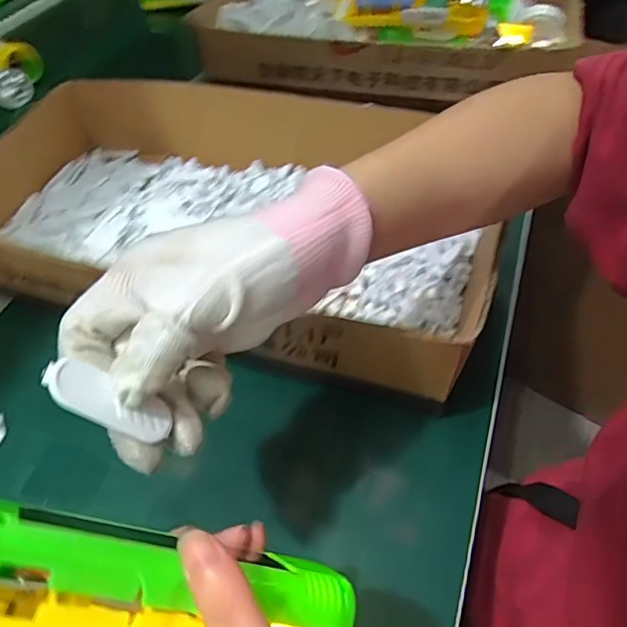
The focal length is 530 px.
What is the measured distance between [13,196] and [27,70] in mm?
284

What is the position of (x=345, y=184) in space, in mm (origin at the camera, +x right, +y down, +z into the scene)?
(14, -55, 227)

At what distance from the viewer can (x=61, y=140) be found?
53.7 cm

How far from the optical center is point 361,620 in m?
0.282

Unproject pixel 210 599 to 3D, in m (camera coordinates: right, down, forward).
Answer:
(-0.031, 0.084, 0.158)

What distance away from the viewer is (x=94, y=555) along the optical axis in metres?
0.157

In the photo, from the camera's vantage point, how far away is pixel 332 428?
0.364 metres

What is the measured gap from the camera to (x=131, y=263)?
8.02 inches

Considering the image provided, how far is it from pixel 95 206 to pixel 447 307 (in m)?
0.318

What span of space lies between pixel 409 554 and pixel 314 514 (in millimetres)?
59

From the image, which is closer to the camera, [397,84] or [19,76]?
[397,84]

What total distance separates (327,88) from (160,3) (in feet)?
1.545

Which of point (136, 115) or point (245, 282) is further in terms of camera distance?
point (136, 115)

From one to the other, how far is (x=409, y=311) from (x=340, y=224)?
0.572ft

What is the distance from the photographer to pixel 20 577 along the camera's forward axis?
0.486 feet

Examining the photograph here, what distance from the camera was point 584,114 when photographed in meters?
0.278

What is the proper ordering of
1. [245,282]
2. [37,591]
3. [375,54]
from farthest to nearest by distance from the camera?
[375,54], [245,282], [37,591]

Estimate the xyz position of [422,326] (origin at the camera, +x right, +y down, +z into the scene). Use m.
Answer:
(0.076, 0.009, 0.375)

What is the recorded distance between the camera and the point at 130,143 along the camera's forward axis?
1.759ft

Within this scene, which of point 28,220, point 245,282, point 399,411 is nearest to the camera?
point 245,282

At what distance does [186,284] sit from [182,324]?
15mm

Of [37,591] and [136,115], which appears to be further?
[136,115]

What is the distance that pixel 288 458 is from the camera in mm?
347
